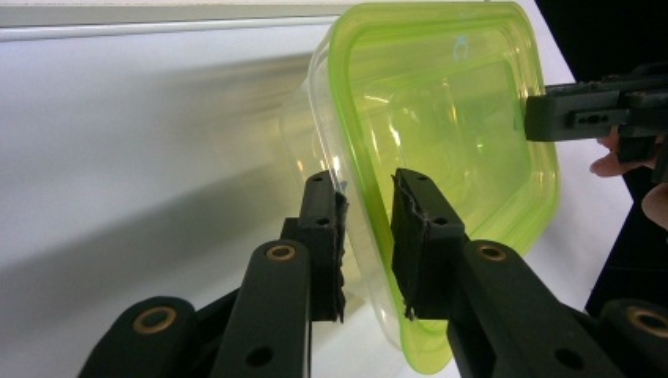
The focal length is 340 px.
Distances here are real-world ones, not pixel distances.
The distance separating the spot at pixel (191, 150) and the spot at pixel (484, 262) is roughly 11 centimeters.
The distance between the lens and the spot at pixel (563, 137) is 18 centimeters.
distance from the spot at pixel (563, 137) to the spot at pixel (457, 246) is roughly 14 centimeters
